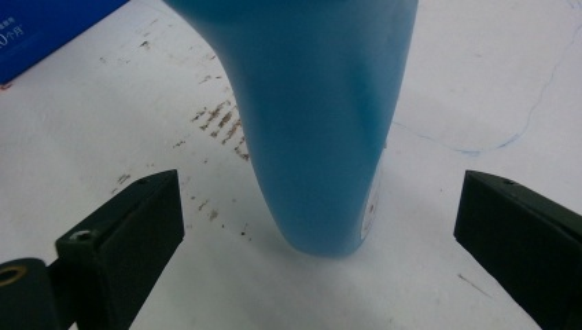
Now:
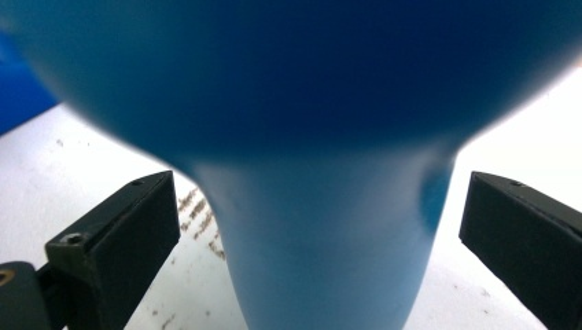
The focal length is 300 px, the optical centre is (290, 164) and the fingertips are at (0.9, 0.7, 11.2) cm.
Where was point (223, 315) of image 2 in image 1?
[245, 201]
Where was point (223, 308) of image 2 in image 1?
[245, 197]
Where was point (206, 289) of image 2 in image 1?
[233, 181]
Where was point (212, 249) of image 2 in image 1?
[237, 152]
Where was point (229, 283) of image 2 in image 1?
[253, 177]
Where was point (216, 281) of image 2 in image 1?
[240, 177]
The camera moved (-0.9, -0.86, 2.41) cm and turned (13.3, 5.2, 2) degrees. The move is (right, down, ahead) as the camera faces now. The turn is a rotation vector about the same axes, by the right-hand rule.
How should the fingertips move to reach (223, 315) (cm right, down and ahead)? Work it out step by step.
Same point in image 1: (245, 201)
Lens distortion: small
Corrected for the turn = (245, 201) rotated by (-13.3, -5.2, -2) degrees = (216, 279)
Shift in y = 279 − 315 = -36 px
Pixels from centre = 279 − 164 = 115 px
Depth = (focal length × move down − pixels from centre × move ahead) ÷ shift = (300 × (-0.86) − 115 × 2.41) ÷ (-36) = (-258 − 277.15) ÷ (-36) = -535.15 ÷ (-36) = 14.9 cm
Right of the camera = (x − centre x) × depth ÷ focal length = (223 − 290) × 14.9 ÷ 300 = -3.3 cm
Down from the camera = (y − centre y) × depth ÷ focal length = (315 − 164) × 14.9 ÷ 300 = 7.5 cm
From the fingertips = (right, down, depth) − fingertips = (-3.3, 7.5, 14.9) − (0.9, 0.7, 11.2) = (-4.2, 6.8, 3.7) cm
Between the fingers? no
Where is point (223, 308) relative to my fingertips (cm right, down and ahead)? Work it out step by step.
Same point in image 1: (245, 197)
Lens distortion: small
Corrected for the turn = (245, 197) rotated by (-13.3, -5.2, -2) degrees = (216, 274)
Shift in y = 274 − 308 = -34 px
Pixels from centre = 274 − 164 = 110 px
Depth = (focal length × move down − pixels from centre × move ahead) ÷ shift = (300 × (-0.86) − 110 × 2.41) ÷ (-34) = (-258 − 265.1) ÷ (-34) = -523.1 ÷ (-34) = 15.4 cm
Right of the camera = (x − centre x) × depth ÷ focal length = (223 − 290) × 15.4 ÷ 300 = -3.4 cm
Down from the camera = (y − centre y) × depth ÷ focal length = (308 − 164) × 15.4 ÷ 300 = 7.4 cm
From the fingertips = (right, down, depth) − fingertips = (-3.4, 7.4, 15.4) − (0.9, 0.7, 11.2) = (-4.3, 6.7, 4.2) cm
Between the fingers? no
